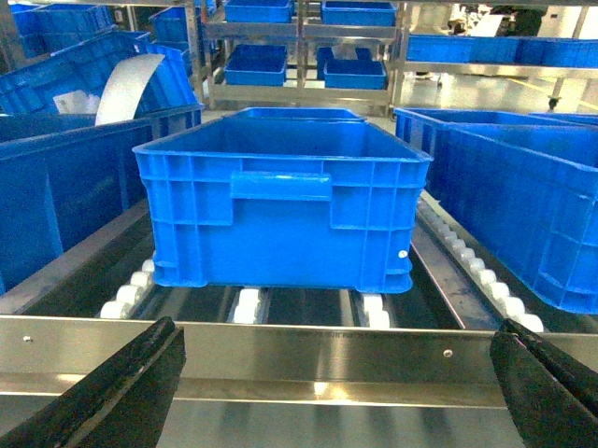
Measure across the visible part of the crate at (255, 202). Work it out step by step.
True span ≈ 29.0 cm
Edge pixels: (148, 200), (415, 207)
Span in the image = √((415 - 148)² + (207 - 200)²) = 267 px
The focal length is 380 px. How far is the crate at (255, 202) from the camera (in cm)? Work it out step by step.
Depth = focal length · true span / span in the image = 380 · 29.0 / 267 = 41.3 cm
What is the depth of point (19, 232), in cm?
42.4
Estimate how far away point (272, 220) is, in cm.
41.2
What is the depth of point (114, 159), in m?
0.628
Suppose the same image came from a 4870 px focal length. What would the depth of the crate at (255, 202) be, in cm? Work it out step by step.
Depth = focal length · true span / span in the image = 4870 · 29.0 / 267 = 529.0 cm
